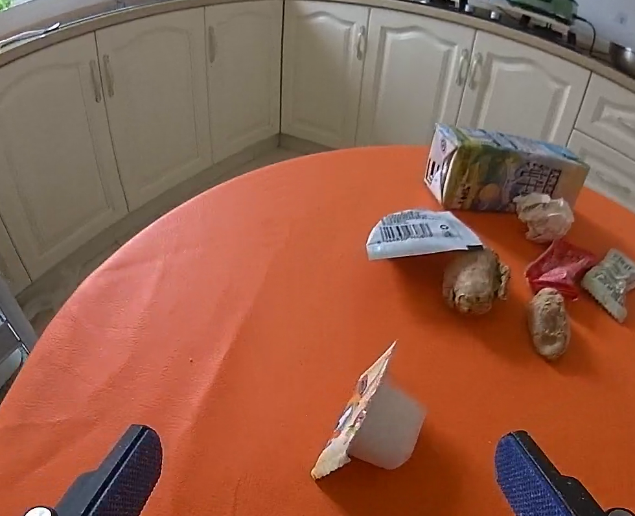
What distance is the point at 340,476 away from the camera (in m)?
0.153

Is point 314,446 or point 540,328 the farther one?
point 540,328

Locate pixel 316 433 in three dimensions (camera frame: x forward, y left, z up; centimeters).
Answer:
(16.9, 0.1, -7.6)

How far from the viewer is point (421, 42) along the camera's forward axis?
1.410 meters

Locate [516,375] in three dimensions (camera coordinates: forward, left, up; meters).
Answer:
(0.196, -0.105, -0.059)

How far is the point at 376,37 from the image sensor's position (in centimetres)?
150.5

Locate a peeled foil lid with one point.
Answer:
(357, 413)

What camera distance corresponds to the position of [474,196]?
311 mm

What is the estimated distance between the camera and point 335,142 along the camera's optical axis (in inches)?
75.63

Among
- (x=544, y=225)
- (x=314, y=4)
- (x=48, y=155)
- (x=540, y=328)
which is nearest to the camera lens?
(x=540, y=328)

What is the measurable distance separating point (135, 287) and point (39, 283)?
137.7 cm

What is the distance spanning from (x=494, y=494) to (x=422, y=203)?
226 mm

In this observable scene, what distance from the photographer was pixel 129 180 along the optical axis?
4.749 feet

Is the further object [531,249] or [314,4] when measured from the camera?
[314,4]

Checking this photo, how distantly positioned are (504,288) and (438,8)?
1.469 metres

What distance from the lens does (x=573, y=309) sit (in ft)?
0.783

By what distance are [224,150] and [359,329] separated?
5.681ft

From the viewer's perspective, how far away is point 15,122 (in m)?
0.962
